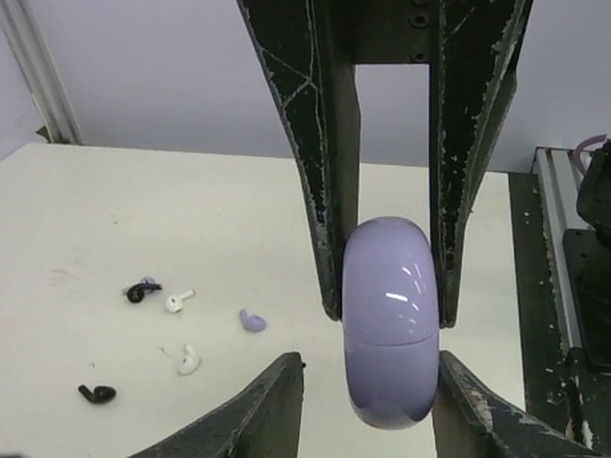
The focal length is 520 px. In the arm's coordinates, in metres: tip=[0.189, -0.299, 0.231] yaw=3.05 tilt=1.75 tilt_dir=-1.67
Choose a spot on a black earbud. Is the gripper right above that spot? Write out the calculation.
Black earbud: pixel (103, 394)
Where the gripper would land: (364, 361)
Offset right in the picture ≈ -0.218 m
Offset up in the picture ≈ 0.159 m (as if seen from straight overhead; perspective puts the point's pixel below the landing spot)
Picture right, in the arm's axes = (cos(yaw), sin(yaw)) = (cos(3.05), sin(3.05)) = (-0.996, 0.091)
Picture up, in the arm's axes = (-sin(yaw), cos(yaw)) = (-0.091, -0.996)
Move = offset right × picture right + offset up × picture up = -0.218 × (-0.996, 0.091) + 0.159 × (-0.091, -0.996) = (0.203, -0.178) m
New position = tip + move = (0.189, -0.299) + (0.203, -0.178) = (0.392, -0.477) m
Length of the move = √(0.203² + (-0.178)²) = 0.270 m
Lined up (within 0.02 m)? 0.270 ≥ 0.02, so no
